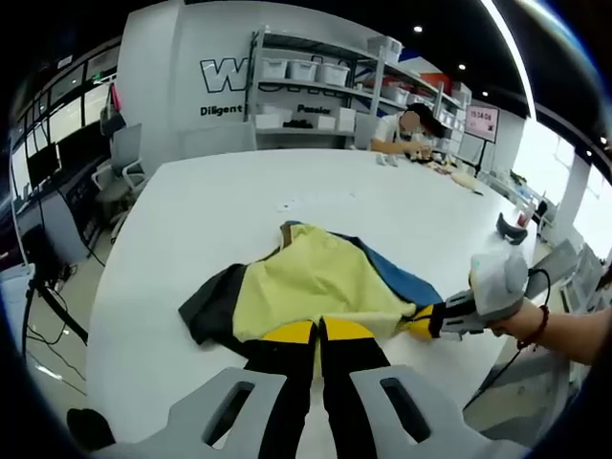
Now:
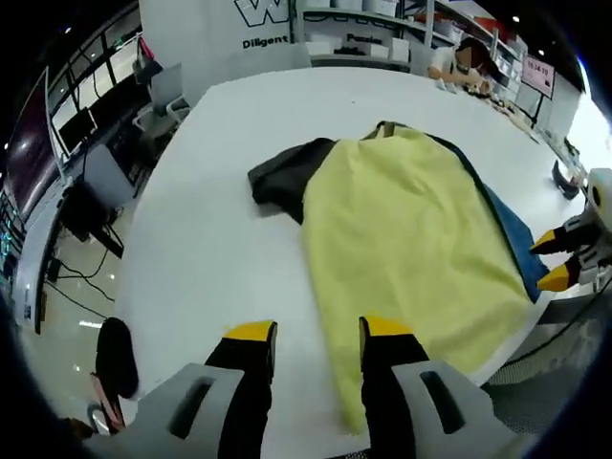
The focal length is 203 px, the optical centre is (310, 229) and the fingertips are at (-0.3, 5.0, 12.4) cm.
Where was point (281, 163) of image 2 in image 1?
[209, 298]
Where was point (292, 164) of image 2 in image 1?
[215, 299]
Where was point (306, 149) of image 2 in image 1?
[223, 280]
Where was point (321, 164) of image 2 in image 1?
[239, 295]
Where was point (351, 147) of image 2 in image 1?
[259, 272]
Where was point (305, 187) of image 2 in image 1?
[232, 323]
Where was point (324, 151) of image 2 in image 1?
[238, 280]
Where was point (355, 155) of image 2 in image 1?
[264, 278]
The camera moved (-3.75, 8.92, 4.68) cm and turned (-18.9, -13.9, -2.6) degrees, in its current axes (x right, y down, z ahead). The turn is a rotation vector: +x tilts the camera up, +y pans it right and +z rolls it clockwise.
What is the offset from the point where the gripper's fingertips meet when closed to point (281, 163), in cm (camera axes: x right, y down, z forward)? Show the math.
Match in image 1: (209, 298)
Lens distortion: too large to triangulate
Depth by eye ~ 25.6 cm
Right of the camera ~ -3.8 cm
Down from the camera ~ -8.8 cm
Offset = (right, down, depth) - fingertips = (-3.8, -8.8, 25.6) - (-0.3, 5.0, 12.4) = (-3.5, -13.8, 13.2) cm
Between the fingers? no
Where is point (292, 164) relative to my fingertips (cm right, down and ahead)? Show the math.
Match in image 1: (215, 299)
Lens distortion: too large to triangulate
Depth by eye ~ 26.1 cm
Right of the camera ~ -2.5 cm
Down from the camera ~ -8.6 cm
Offset = (right, down, depth) - fingertips = (-2.5, -8.6, 26.1) - (-0.3, 5.0, 12.4) = (-2.2, -13.6, 13.7) cm
Between the fingers? no
